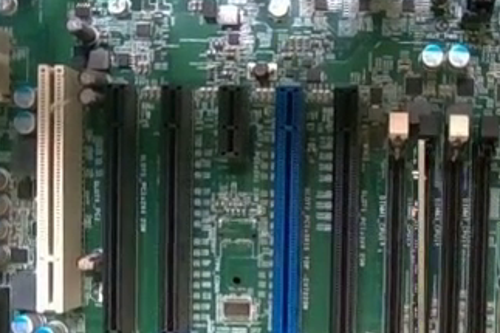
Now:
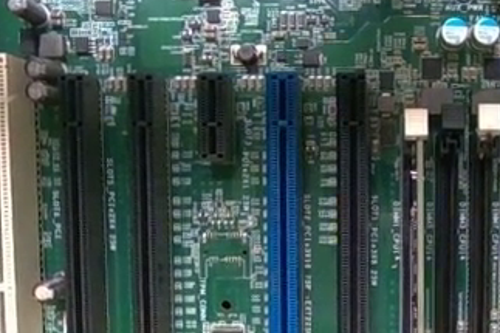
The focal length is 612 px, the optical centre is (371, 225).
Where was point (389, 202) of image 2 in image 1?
[376, 196]
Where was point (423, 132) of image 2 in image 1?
[404, 135]
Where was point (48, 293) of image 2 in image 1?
[89, 265]
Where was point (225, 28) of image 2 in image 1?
[243, 49]
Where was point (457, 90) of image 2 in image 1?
[434, 104]
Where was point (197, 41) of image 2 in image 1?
[219, 58]
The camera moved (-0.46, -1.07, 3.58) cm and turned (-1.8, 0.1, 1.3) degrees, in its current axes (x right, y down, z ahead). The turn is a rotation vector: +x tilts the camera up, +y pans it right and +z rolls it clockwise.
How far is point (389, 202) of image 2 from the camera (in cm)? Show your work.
Same point in image 1: (376, 196)
Lens distortion: small
Without the rotation = (376, 196) rotated by (1.8, -0.1, -1.3) degrees = (374, 177)
Shift in y = 177 - 202 = -25 px
Pixels from centre = 177 - 225 = -48 px
Depth = (focal length × move down - pixels from centre × move ahead) / shift = (612 × (-1.07) - (-48) × 3.58) / (-25) = (-654.84 - (-171.84)) / (-25) = -483 / (-25) = 19.3 cm
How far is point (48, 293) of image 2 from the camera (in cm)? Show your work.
Same point in image 1: (89, 265)
Lens distortion: small
Without the rotation = (89, 265) rotated by (1.8, -0.1, -1.3) degrees = (89, 252)
Shift in x = 89 - 48 = 41 px
Pixels from centre = 89 - 371 = -282 px
Depth = (focal length × move right - pixels from centre × move ahead) / shift = (612 × (-0.46) - (-282) × 3.58) / 41 = (-281.52 - (-1009.56)) / 41 = 728.04 / 41 = 17.8 cm
